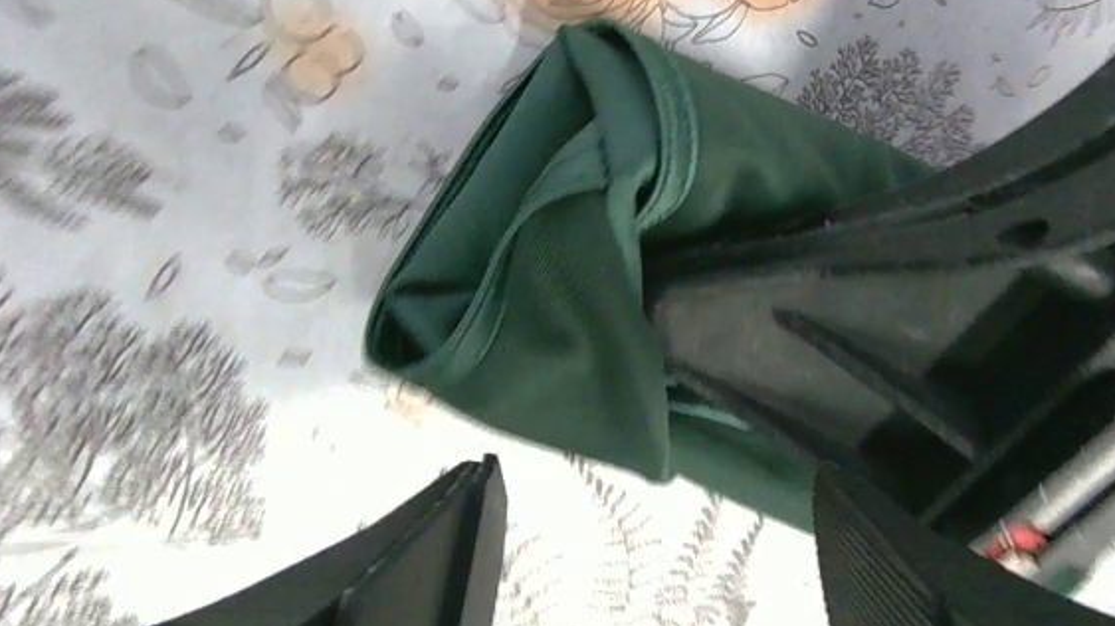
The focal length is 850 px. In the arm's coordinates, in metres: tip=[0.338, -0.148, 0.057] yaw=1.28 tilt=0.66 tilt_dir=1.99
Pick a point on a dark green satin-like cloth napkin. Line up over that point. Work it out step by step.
Dark green satin-like cloth napkin: pixel (634, 155)
Going straight down, the gripper lands at: (598, 416)
Offset right in the picture ≈ 0.004 m
Offset up in the picture ≈ 0.051 m
Picture right, in the arm's axes = (cos(yaw), sin(yaw)) = (cos(1.28), sin(1.28)) = (0.287, 0.958)
Picture up, in the arm's axes = (-sin(yaw), cos(yaw)) = (-0.958, 0.287)
Move = offset right × picture right + offset up × picture up = 0.004 × (0.287, 0.958) + 0.051 × (-0.958, 0.287) = (-0.048, 0.018) m
New position = tip + move = (0.338, -0.148) + (-0.048, 0.018) = (0.290, -0.130) m
Distance to move = √((-0.048)² + 0.018²) = 0.051 m
Lined up to begin with (within 0.02 m)? 0.051 ≥ 0.02, so no
